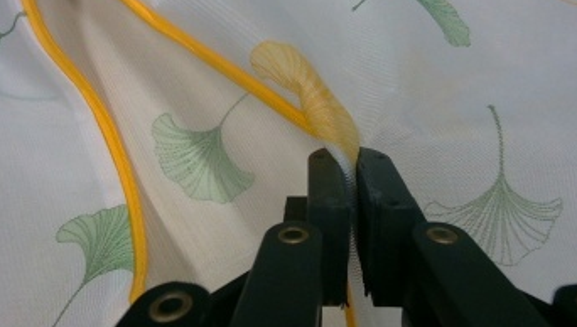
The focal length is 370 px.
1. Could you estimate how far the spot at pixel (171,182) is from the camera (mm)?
165 mm
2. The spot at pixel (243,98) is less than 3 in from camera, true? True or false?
False
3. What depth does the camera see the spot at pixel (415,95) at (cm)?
17.6 cm
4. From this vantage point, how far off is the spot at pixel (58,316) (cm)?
14.9 cm
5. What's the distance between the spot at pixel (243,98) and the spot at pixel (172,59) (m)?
0.041 m
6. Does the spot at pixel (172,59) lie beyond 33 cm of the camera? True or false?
False
